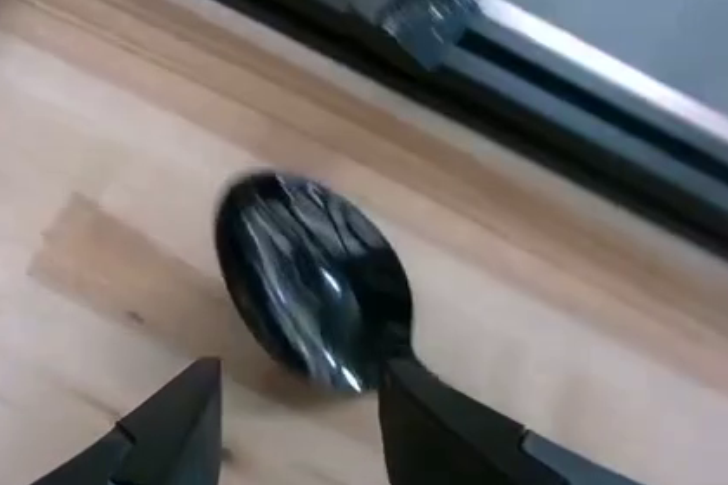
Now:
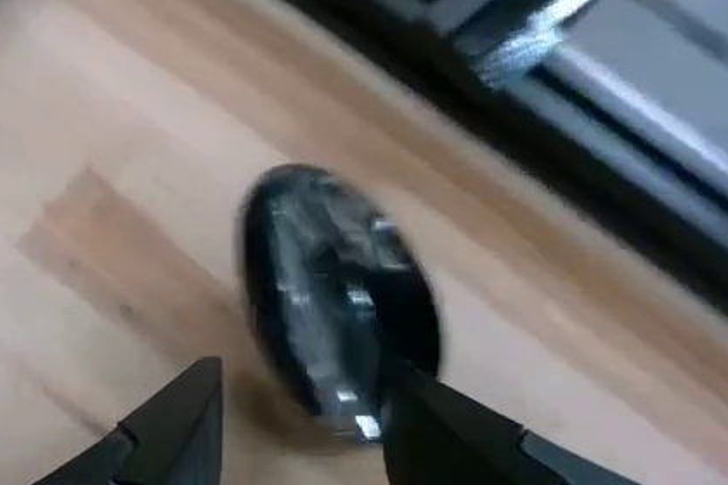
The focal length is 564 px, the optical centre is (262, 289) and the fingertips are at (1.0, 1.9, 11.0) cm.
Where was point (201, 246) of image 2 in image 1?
[189, 249]
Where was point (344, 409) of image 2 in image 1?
[335, 373]
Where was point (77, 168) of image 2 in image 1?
[64, 195]
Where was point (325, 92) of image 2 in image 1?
[280, 87]
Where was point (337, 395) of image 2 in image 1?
[327, 363]
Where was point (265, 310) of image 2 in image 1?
[255, 306]
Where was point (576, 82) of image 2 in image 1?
[508, 42]
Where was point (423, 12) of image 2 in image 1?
[352, 1]
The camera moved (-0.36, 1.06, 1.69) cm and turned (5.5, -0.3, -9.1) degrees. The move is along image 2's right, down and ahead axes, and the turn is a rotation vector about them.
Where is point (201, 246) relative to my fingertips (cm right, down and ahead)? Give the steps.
In image 1: (189, 249)
Lens distortion: small
Without the rotation = (189, 249) rotated by (-5.5, 0.3, 9.1) degrees = (195, 292)
Shift in y = 292 − 246 = 46 px
Pixels from centre = 292 − 289 = 3 px
Depth = (focal length × move down − pixels from centre × move ahead) / shift = (564 × 1.06 − 3 × 1.69) / 46 = (597.84 − 5.07) / 46 = 592.77 / 46 = 12.9 cm
Right of the camera = (x − centre x) × depth / focal length = (201 − 262) × 12.9 / 564 = -1.4 cm
Down from the camera = (y − centre y) × depth / focal length = (246 − 289) × 12.9 / 564 = -1.0 cm
Offset = (right, down, depth) − fingertips = (-1.4, -1.0, 12.9) − (1.0, 1.9, 11.0) = (-2.4, -2.9, 1.9) cm
Between the fingers? no
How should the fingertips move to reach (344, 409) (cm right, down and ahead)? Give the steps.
In image 1: (335, 373)
Lens distortion: small
Without the rotation = (335, 373) rotated by (-5.5, 0.3, 9.1) degrees = (321, 440)
Shift in y = 440 − 409 = 31 px
Pixels from centre = 440 − 289 = 151 px
Depth = (focal length × move down − pixels from centre × move ahead) / shift = (564 × 1.06 − 151 × 1.69) / 31 = (597.84 − 255.19) / 31 = 342.65 / 31 = 11.1 cm
Right of the camera = (x − centre x) × depth / focal length = (344 − 262) × 11.1 / 564 = 1.6 cm
Down from the camera = (y − centre y) × depth / focal length = (409 − 289) × 11.1 / 564 = 2.4 cm
Offset = (right, down, depth) − fingertips = (1.6, 2.4, 11.1) − (1.0, 1.9, 11.0) = (0.6, 0.5, 0.1) cm
Between the fingers? yes
